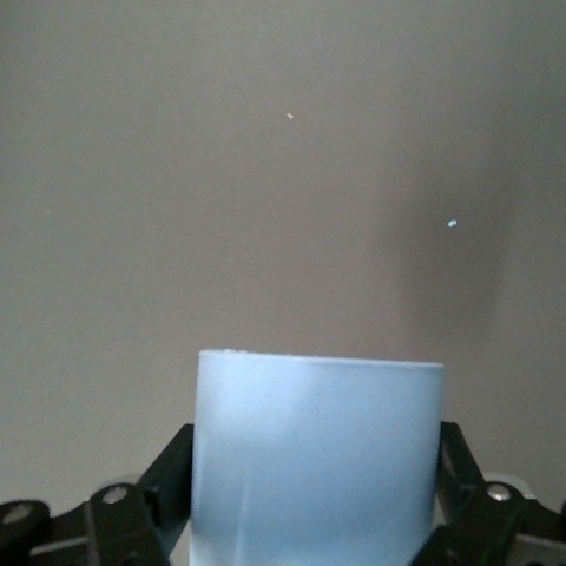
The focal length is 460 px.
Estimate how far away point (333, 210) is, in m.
0.363
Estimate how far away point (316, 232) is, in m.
0.364
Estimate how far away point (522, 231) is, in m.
0.365
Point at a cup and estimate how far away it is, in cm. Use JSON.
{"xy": [316, 448], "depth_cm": 11.2}
